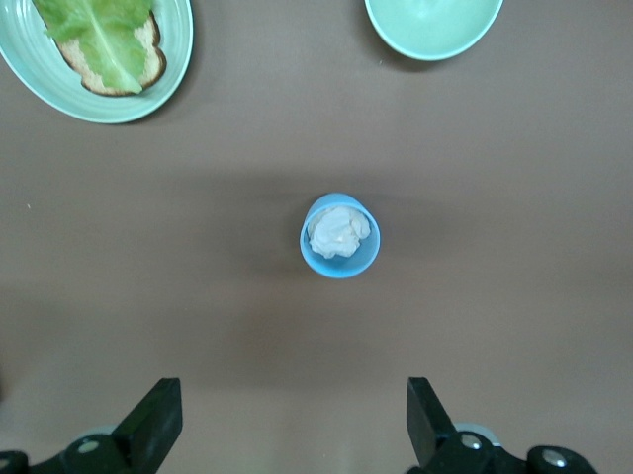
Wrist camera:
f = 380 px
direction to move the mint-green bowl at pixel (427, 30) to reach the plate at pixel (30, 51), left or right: left
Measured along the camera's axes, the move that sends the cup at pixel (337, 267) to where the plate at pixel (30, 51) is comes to 0.318 m to the left, 0.223 m up and 0.018 m back.
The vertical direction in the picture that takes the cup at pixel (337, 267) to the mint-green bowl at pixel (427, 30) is up.
